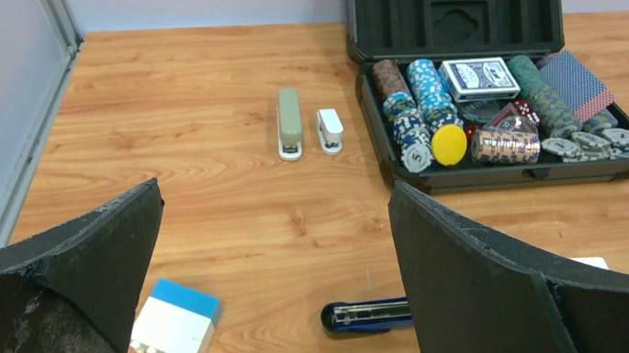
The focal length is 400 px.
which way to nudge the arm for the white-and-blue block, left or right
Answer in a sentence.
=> Pretty sure it's left.
